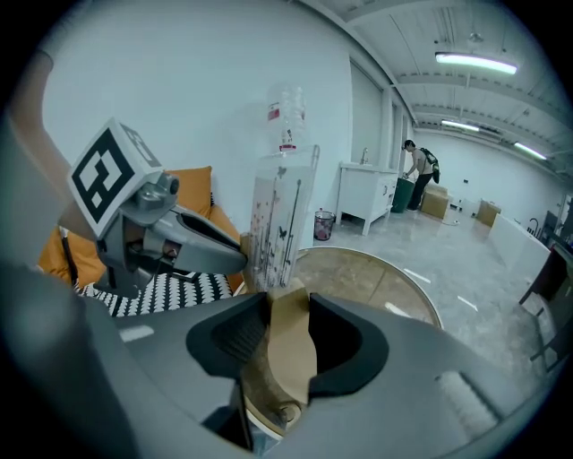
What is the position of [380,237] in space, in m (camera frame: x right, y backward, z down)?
(1.113, -1.426, 0.116)

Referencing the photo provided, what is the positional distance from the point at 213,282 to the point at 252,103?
1.125 metres

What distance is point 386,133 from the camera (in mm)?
2127

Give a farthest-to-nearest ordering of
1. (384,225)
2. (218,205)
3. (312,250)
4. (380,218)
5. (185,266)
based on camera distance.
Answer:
(380,218) > (384,225) > (218,205) > (312,250) > (185,266)

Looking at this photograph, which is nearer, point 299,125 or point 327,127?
point 299,125

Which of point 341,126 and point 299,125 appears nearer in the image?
point 299,125

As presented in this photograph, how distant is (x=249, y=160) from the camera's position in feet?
2.949

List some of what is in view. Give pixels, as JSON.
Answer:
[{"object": "wider tan backing", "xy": [291, 345]}]

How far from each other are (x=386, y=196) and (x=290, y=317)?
1986mm

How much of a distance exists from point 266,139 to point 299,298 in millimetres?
1092

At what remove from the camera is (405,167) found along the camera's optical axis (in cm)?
304.4

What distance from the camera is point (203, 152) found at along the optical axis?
0.712 metres

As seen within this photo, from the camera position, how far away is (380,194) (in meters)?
1.384

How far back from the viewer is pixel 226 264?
0.399 feet

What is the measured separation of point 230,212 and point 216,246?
91.9cm

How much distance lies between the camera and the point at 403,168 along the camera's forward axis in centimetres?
291.6

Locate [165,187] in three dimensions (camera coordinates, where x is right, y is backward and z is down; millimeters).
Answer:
(-124, -106, -40)

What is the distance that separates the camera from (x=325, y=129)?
46.28 inches
